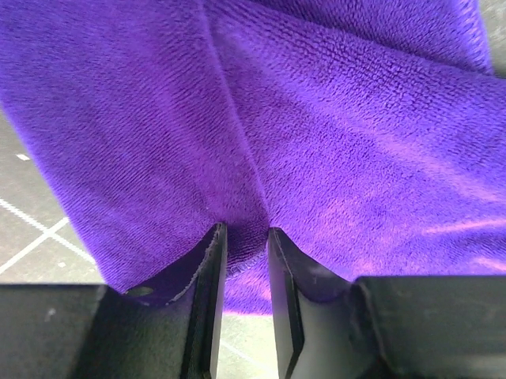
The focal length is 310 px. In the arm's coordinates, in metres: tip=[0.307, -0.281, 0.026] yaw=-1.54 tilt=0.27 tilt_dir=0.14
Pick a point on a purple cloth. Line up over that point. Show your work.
Purple cloth: pixel (340, 122)
Going straight down, the gripper lands at: (246, 228)
Offset right in the picture ≈ 0.038 m
Offset up in the picture ≈ 0.053 m
Picture right, in the arm's axes = (cos(yaw), sin(yaw)) = (cos(-1.54), sin(-1.54)) = (0.031, -1.000)
Picture up, in the arm's axes = (-sin(yaw), cos(yaw)) = (1.000, 0.031)
Move = offset right × picture right + offset up × picture up = 0.038 × (0.031, -1.000) + 0.053 × (1.000, 0.031) = (0.054, -0.036) m
New position = tip + move = (0.307, -0.281) + (0.054, -0.036) = (0.361, -0.317) m
Length of the move = √(0.054² + (-0.036)²) = 0.065 m
Lined up before moving (within 0.02 m)? 0.065 ≥ 0.02, so no
